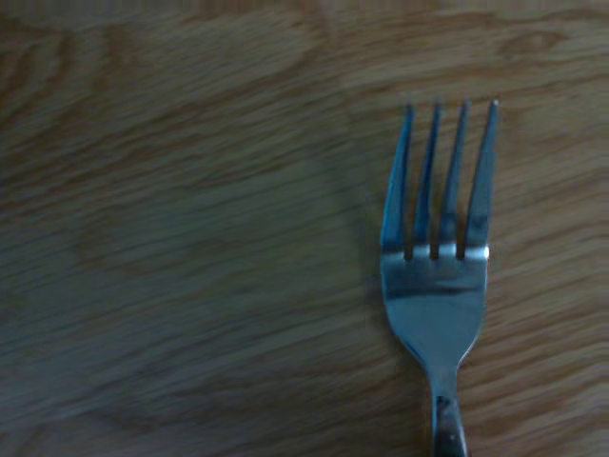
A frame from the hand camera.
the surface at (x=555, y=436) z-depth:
14.6 centimetres.
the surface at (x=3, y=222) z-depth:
15.7 centimetres.
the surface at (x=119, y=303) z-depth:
15.4 centimetres.
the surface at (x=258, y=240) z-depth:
15.4 centimetres.
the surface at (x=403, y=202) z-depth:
15.3 centimetres.
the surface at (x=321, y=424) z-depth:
14.9 centimetres.
